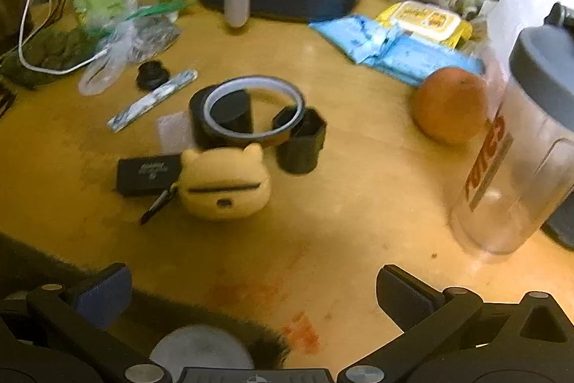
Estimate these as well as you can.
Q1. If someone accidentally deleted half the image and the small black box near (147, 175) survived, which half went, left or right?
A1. Right.

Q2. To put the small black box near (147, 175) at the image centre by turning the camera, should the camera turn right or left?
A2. Left.

